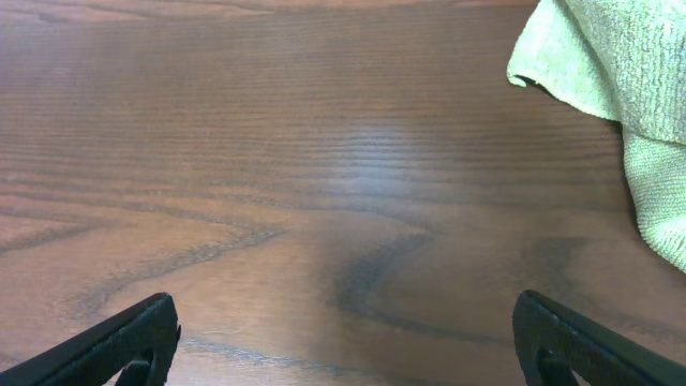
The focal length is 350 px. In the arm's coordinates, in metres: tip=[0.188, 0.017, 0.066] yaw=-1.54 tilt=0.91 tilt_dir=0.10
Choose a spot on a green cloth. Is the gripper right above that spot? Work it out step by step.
Green cloth: pixel (601, 47)
Going straight down, the gripper lands at: (355, 341)
Error right in the image ≈ 0.135 m
Error up in the image ≈ 0.141 m
Image right, in the arm's axes = (cos(yaw), sin(yaw)) = (cos(-1.54), sin(-1.54)) = (0.031, -1.000)
Image up, in the arm's axes = (-sin(yaw), cos(yaw)) = (1.000, 0.031)
Move = error right × image right + error up × image up = 0.135 × (0.031, -1.000) + 0.141 × (1.000, 0.031) = (0.145, -0.131) m
New position = tip + move = (0.188, 0.017) + (0.145, -0.131) = (0.333, -0.114) m
Length of the move = √(0.145² + (-0.131)²) = 0.195 m
Lined up (within 0.02 m)? 0.195 ≥ 0.02, so no
